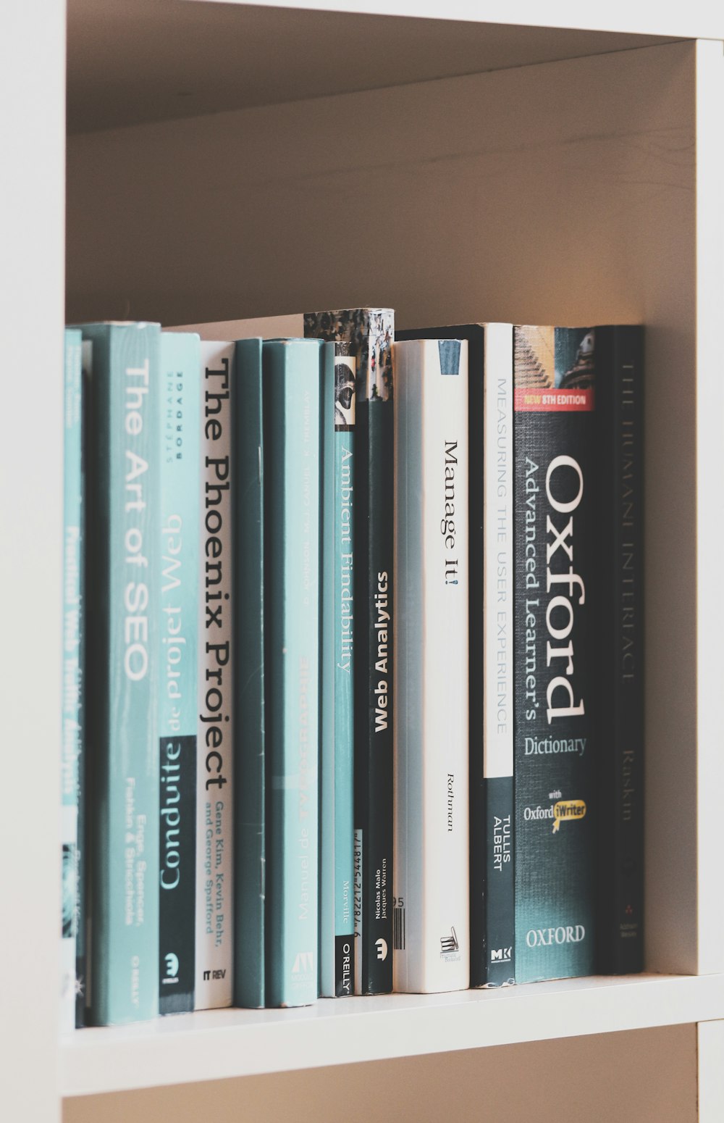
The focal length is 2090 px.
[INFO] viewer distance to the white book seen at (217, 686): 72.2 cm
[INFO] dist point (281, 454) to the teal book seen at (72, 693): 11.2 cm
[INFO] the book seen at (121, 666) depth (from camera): 68.8 cm
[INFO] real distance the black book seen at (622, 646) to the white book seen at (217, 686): 15.8 cm
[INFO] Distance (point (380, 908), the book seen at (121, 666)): 13.6 cm
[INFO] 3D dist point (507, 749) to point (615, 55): 26.3 cm
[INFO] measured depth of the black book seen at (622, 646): 77.8 cm
